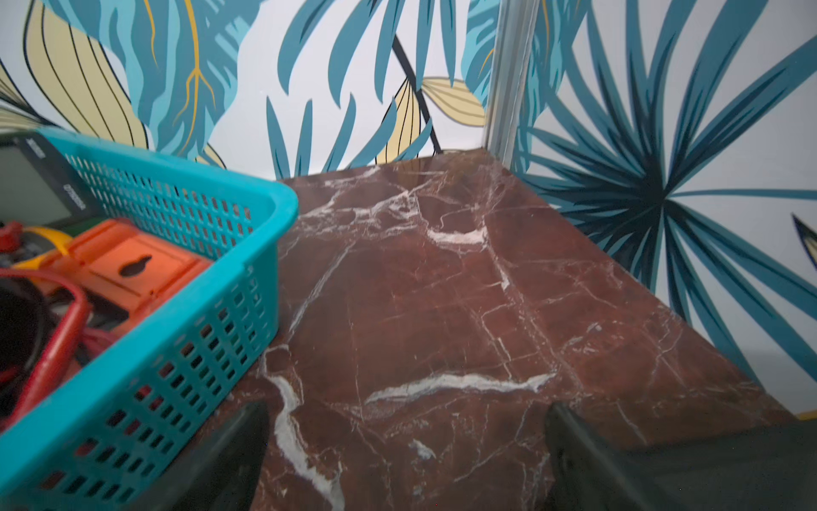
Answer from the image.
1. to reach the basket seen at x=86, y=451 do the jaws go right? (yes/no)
no
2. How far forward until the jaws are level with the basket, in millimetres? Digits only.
7
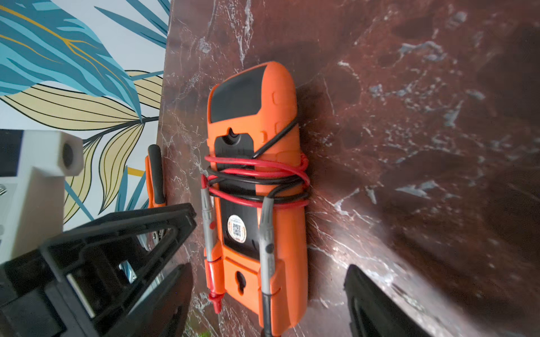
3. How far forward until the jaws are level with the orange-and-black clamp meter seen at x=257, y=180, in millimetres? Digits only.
41
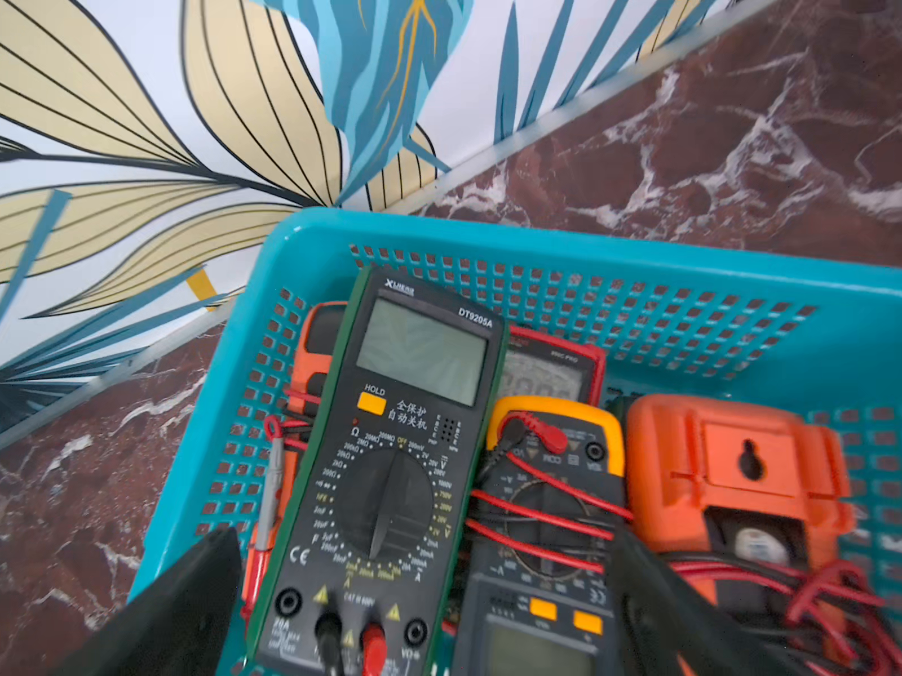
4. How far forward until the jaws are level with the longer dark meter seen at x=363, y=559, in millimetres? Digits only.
43
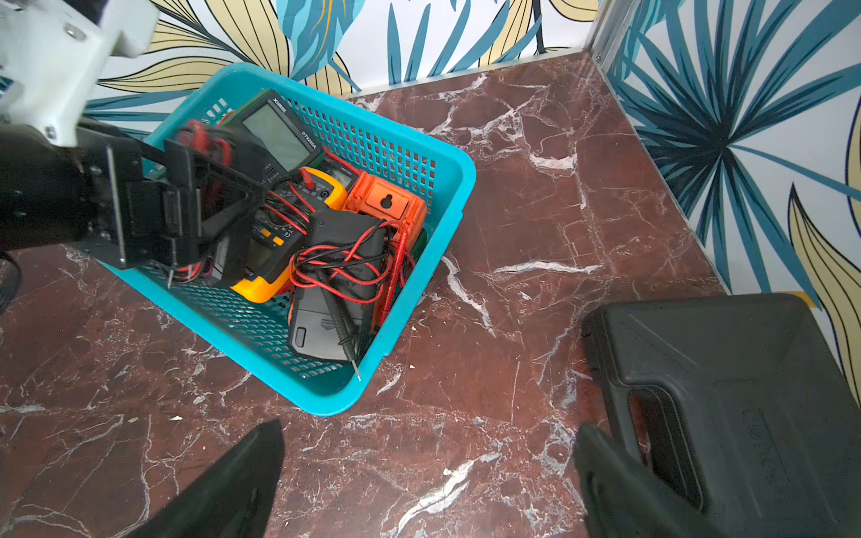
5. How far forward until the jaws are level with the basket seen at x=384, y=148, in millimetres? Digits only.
308
